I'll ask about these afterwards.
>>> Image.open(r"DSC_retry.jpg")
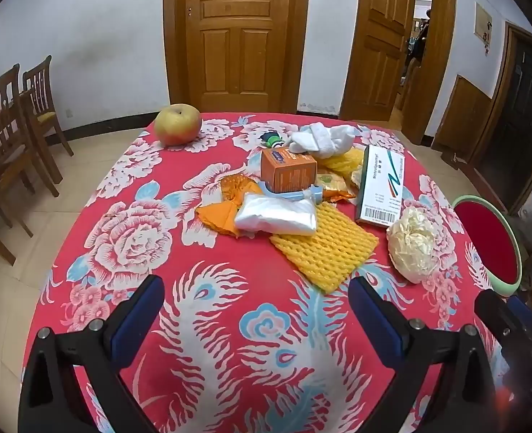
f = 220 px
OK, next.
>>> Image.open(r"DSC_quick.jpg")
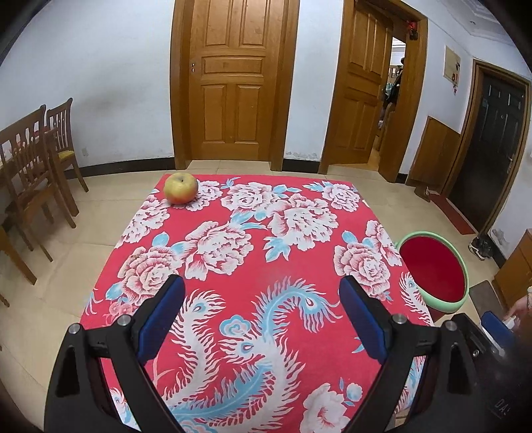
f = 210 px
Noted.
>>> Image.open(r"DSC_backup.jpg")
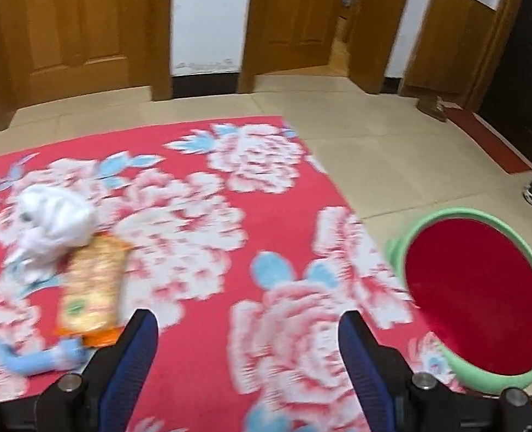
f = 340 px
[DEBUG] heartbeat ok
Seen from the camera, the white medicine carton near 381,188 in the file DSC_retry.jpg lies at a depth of 22.0 centimetres.
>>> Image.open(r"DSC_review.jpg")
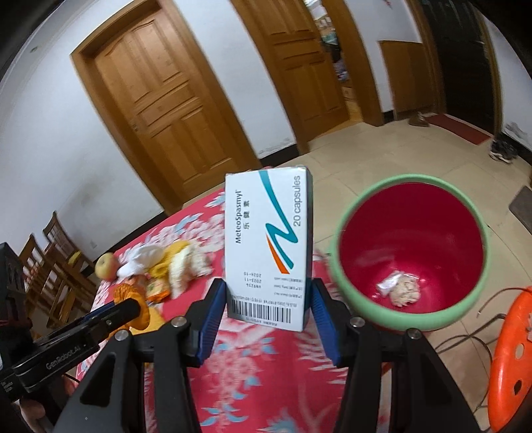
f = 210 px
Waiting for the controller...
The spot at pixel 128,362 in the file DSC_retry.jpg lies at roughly 5.9 centimetres from the camera.
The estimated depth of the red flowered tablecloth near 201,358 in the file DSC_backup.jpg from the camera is 20.8 centimetres.
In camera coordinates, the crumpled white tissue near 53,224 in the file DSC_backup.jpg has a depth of 20.8 centimetres.
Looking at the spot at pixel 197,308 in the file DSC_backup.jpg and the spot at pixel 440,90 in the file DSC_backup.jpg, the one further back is the spot at pixel 440,90 in the file DSC_backup.jpg.
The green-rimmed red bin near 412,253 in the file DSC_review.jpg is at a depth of 35.6 centimetres.
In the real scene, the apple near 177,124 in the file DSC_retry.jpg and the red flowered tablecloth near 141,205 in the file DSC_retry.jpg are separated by 13.3 centimetres, point to point.
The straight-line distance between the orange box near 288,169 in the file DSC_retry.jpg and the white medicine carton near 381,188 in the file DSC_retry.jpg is 10.7 centimetres.
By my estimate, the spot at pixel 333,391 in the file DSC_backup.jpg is 20.3 centimetres from the camera.
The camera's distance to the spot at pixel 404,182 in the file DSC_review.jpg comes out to 27.6 centimetres.
